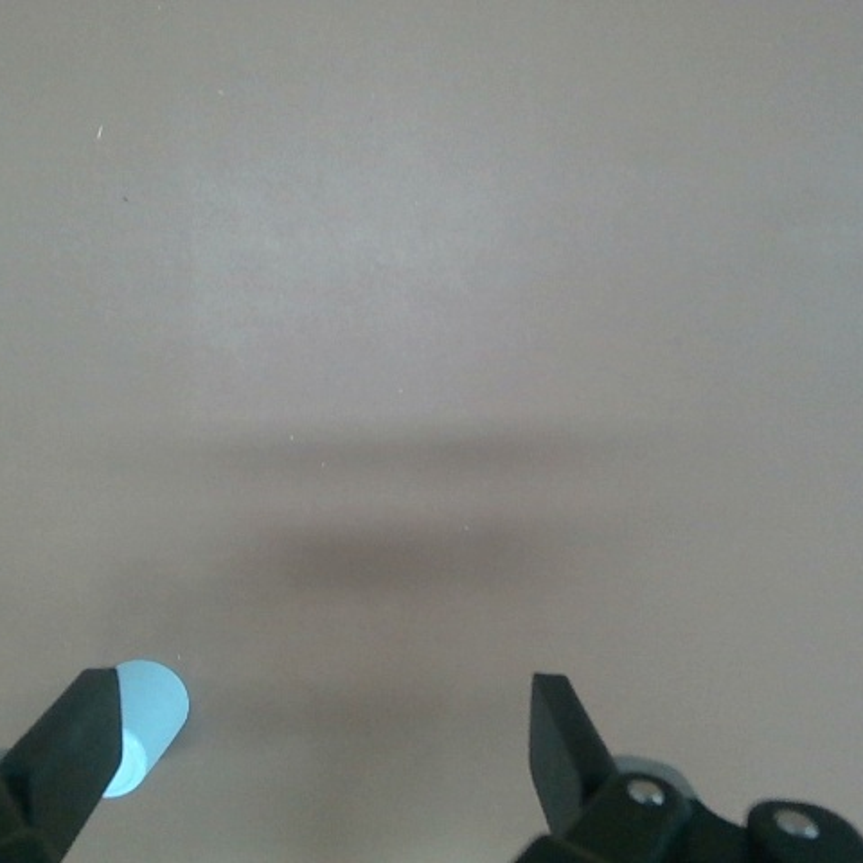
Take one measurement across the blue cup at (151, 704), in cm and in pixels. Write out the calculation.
Physical size: about 9.0 cm
Endpoints: (144, 777), (155, 663)
Size in the image = sqrt((155 - 144)^2 + (777 - 663)^2) = 115 px
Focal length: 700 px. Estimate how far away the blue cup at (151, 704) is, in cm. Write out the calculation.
Distance from the camera = focal length * physical size / size in the image = 700 * 9.0 / 115 = 54.8 cm
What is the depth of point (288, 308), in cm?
52.4
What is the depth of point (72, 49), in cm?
49.1
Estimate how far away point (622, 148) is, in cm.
51.2
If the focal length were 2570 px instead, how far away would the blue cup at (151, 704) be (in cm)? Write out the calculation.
Distance from the camera = focal length * physical size / size in the image = 2570 * 9.0 / 115 = 201.1 cm
